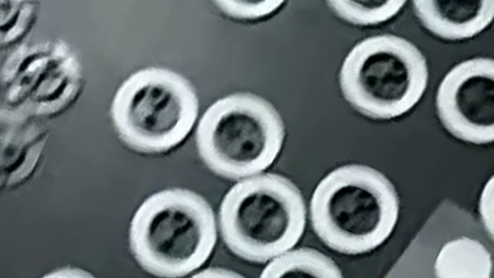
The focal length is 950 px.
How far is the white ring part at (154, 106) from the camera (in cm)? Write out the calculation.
Edges: (109, 111), (198, 111)
True size ≈ 3.1 cm
Size in the image = 198 - 109 = 89 px
Depth = focal length × true size / size in the image = 950 × 3.1 / 89 = 33.1 cm
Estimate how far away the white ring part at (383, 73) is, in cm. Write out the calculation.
Edges: (339, 78), (428, 78)
True size ≈ 3.0 cm
Size in the image = 428 - 339 = 89 px
Depth = focal length × true size / size in the image = 950 × 3.0 / 89 = 32.0 cm
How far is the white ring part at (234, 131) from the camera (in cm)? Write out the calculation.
Edges: (194, 135), (285, 135)
True size ≈ 3.1 cm
Size in the image = 285 - 194 = 91 px
Depth = focal length × true size / size in the image = 950 × 3.1 / 91 = 32.4 cm
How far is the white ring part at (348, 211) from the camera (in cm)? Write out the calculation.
Edges: (352, 165), (352, 257)
True size ≈ 3.1 cm
Size in the image = 257 - 165 = 92 px
Depth = focal length × true size / size in the image = 950 × 3.1 / 92 = 32.0 cm
